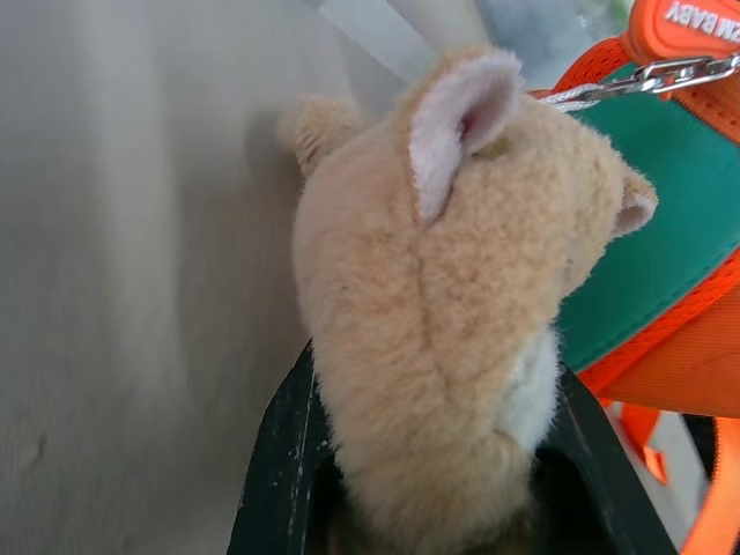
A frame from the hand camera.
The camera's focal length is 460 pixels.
Q1. More than 110 millimeters between the camera and the tan plush toy at column 441, row 337?
A1. No

Q2. Please report the distance between the lens and the point at column 584, row 239. [millimeters]
A2. Approximately 60 millimeters

Q3. For this image, is the camera closer to the point at column 45, row 204 or not, when compared with the point at column 251, row 125?
A3. Yes

